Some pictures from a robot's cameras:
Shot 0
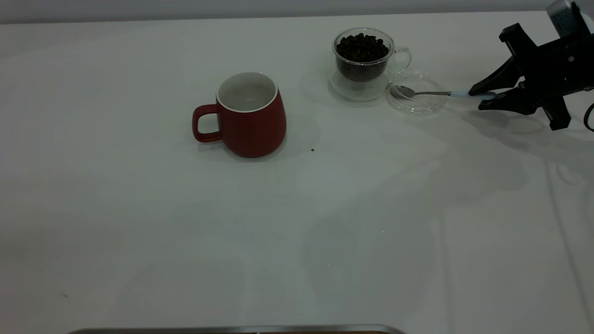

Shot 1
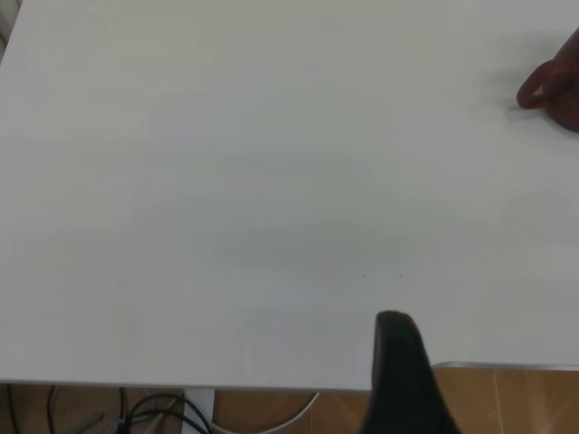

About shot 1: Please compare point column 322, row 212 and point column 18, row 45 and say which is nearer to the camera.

Closer: point column 322, row 212

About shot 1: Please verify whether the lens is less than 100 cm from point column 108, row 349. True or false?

True.

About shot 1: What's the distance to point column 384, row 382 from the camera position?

Around 10 cm.

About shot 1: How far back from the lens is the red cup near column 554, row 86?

53 cm.

